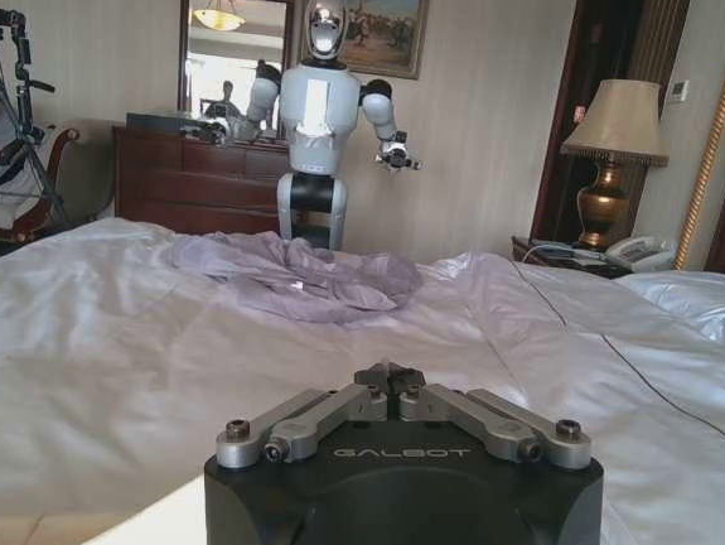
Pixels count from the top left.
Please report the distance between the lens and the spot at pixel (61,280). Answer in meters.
0.974 m.

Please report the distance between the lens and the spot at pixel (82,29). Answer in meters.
3.077 m.

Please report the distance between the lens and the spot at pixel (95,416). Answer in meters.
0.556 m.

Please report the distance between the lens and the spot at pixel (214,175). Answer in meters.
2.902 m.

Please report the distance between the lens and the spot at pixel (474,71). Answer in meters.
3.240 m.

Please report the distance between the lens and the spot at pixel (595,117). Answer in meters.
2.073 m.

